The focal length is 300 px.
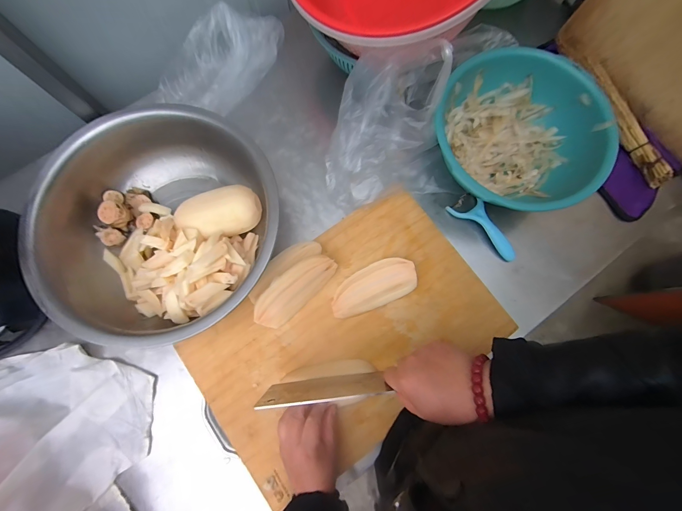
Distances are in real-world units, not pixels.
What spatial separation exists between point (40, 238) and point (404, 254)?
0.560 meters

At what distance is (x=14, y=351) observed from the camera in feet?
1.608

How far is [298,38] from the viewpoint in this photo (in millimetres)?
659

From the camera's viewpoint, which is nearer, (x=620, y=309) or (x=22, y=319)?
(x=22, y=319)

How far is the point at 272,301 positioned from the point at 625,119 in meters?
0.722

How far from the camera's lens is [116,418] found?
474 millimetres

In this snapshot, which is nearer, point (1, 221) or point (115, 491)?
point (115, 491)

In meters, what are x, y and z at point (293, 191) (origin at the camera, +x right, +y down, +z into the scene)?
(-0.089, -0.120, 0.552)

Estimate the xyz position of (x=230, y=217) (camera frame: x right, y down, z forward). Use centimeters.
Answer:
(-18.3, -6.3, 49.2)

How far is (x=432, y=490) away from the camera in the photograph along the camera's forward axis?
0.802 feet

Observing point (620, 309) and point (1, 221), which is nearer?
point (1, 221)

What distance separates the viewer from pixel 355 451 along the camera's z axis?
441 millimetres

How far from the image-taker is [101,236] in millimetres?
498

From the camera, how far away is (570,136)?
523 millimetres

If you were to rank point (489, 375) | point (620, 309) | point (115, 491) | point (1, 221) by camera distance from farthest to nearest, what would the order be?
point (620, 309)
point (1, 221)
point (115, 491)
point (489, 375)

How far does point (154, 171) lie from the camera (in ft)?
1.775

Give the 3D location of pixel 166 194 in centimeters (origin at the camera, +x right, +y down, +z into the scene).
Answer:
(-33.4, -11.6, 56.6)

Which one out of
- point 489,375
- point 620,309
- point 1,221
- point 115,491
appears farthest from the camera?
point 620,309

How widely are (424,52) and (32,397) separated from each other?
814 millimetres

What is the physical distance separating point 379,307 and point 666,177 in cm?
57.2

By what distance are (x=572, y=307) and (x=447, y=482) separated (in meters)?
1.352

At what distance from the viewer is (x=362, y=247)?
51.5cm

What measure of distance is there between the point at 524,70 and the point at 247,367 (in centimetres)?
70.1
